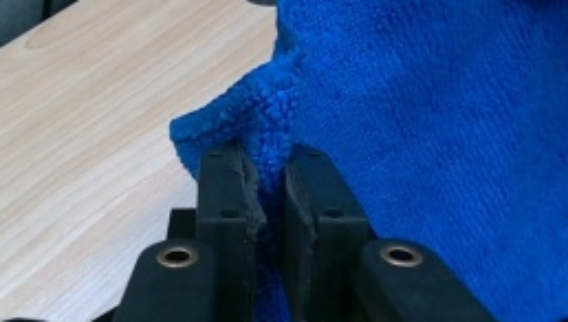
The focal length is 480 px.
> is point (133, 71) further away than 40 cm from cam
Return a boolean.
false
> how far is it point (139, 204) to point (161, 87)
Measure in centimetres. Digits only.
7.5
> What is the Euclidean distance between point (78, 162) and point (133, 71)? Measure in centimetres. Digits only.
6.6
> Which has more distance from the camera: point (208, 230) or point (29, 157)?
point (29, 157)
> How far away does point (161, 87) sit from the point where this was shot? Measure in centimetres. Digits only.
26.0
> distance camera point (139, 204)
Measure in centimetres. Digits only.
21.5
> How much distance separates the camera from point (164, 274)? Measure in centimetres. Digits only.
6.6
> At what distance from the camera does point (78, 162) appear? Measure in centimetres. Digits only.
22.8
